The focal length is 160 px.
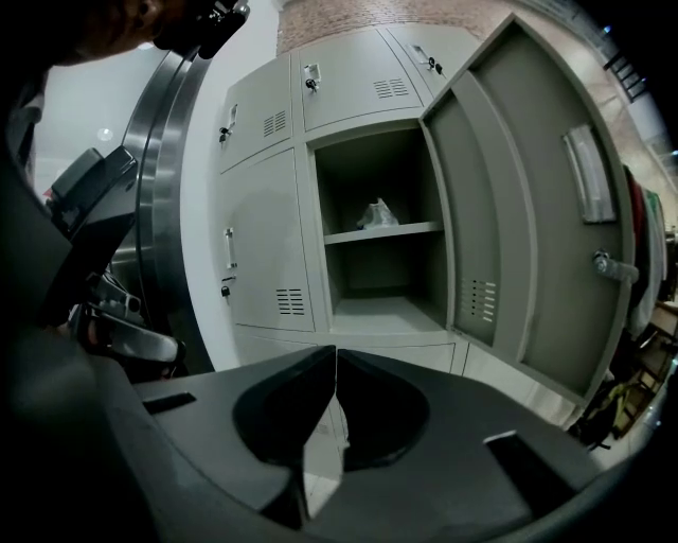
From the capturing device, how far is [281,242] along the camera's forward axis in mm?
339

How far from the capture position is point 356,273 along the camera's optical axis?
2.317 feet

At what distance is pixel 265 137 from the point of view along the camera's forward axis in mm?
318

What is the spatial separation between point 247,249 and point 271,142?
0.275 metres

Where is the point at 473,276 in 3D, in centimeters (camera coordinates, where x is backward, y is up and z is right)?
(-21.8, -1.1, 22.4)

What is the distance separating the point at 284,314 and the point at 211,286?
0.865ft

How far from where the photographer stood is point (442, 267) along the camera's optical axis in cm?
31.1

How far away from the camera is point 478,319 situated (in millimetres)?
209

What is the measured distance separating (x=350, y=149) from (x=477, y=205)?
302mm

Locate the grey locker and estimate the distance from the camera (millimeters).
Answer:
(374,319), 378 millimeters

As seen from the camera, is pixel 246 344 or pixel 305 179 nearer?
pixel 305 179

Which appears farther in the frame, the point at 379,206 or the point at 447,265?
the point at 379,206

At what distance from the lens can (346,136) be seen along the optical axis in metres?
0.283

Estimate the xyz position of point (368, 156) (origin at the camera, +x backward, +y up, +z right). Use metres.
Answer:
(-0.376, 0.306, 0.083)

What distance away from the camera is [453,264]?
250mm

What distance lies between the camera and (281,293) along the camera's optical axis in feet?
1.167

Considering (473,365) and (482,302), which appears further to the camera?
(473,365)

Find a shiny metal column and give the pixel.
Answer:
[160,212]

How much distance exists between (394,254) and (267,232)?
19.79 inches
